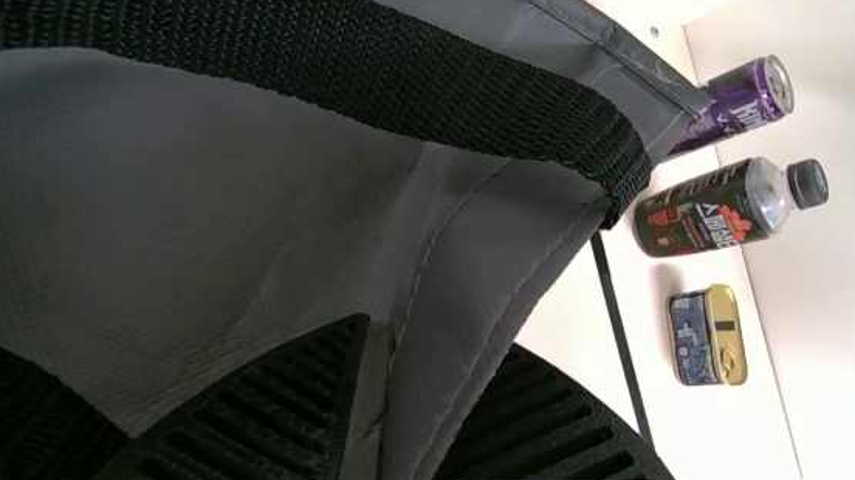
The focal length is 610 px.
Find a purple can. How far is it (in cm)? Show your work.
Location: (751, 96)
Edges: (714, 78), (735, 134)
Size in the image = √((735 − 714)² + (134 − 78)²) = 60 px
True size ≈ 5.4 cm
Distance = focal length × true size / size in the image = 610 × 5.4 / 60 = 54.9 cm
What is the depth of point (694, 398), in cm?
60.6
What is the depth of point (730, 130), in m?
0.541
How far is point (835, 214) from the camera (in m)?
0.666
